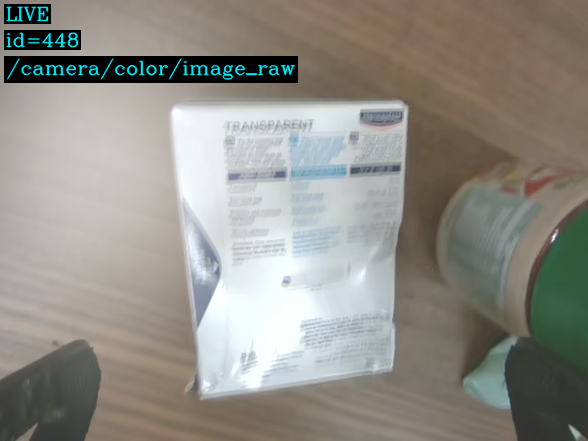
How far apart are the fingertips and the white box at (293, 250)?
5.4 centimetres
